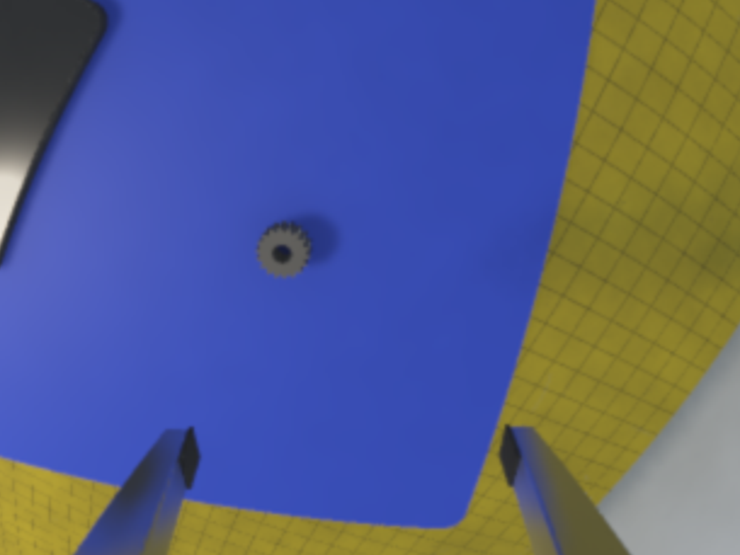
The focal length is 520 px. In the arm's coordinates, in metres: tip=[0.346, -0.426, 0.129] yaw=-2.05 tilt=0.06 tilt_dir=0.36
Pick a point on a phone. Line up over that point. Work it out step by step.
Phone: pixel (1, 107)
Where the gripper would land: (358, 299)
Gap right in the image ≈ -0.171 m
Gap up in the image ≈ 0.104 m
Image right, in the arm's axes = (cos(yaw), sin(yaw)) = (cos(-2.05), sin(-2.05)) = (-0.461, -0.887)
Image up, in the arm's axes = (-sin(yaw), cos(yaw)) = (0.887, -0.461)
Move = gap right × image right + gap up × image up = -0.171 × (-0.461, -0.887) + 0.104 × (0.887, -0.461) = (0.171, 0.104) m
Goal = tip + move = (0.346, -0.426) + (0.171, 0.104) = (0.517, -0.322) m
Length of the move = √(0.171² + 0.104²) = 0.200 m
Lined up before moving (within 0.02 m)? 0.200 ≥ 0.02, so no
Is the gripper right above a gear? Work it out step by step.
Gear: pixel (277, 258)
Where the gripper would land: (358, 299)
Gap right in the image ≈ -0.036 m
Gap up in the image ≈ 0.023 m
Image right, in the arm's axes = (cos(yaw), sin(yaw)) = (cos(-2.05), sin(-2.05)) = (-0.461, -0.887)
Image up, in the arm's axes = (-sin(yaw), cos(yaw)) = (0.887, -0.461)
Move = gap right × image right + gap up × image up = -0.036 × (-0.461, -0.887) + 0.023 × (0.887, -0.461) = (0.037, 0.021) m
Goal = tip + move = (0.346, -0.426) + (0.037, 0.021) = (0.383, -0.405) m
Length of the move = √(0.037² + 0.021²) = 0.043 m
Lined up (within 0.02 m)? 0.043 ≥ 0.02, so no
